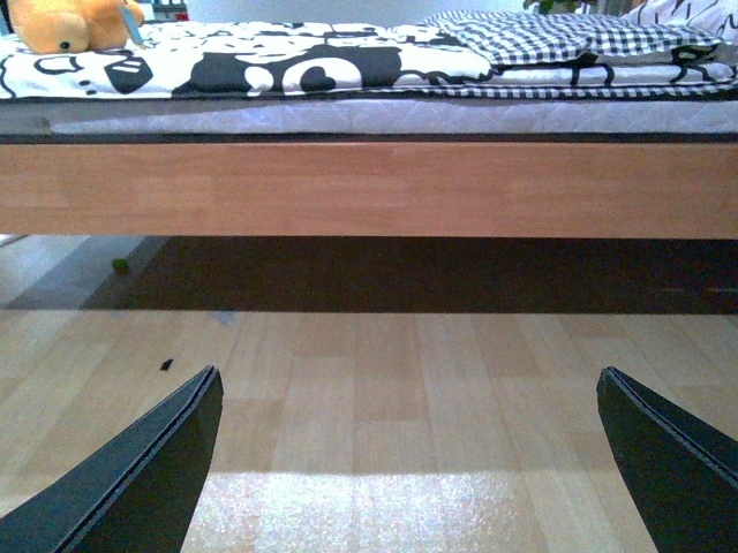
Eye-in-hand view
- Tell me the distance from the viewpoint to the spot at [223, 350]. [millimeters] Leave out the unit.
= 942
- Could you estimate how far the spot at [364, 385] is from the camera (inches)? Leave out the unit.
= 34.0
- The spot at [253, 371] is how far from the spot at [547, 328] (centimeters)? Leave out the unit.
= 62.6
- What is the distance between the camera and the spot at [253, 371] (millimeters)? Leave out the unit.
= 894
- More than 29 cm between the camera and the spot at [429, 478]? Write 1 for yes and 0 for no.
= 1
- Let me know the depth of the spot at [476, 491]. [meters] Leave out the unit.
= 0.661
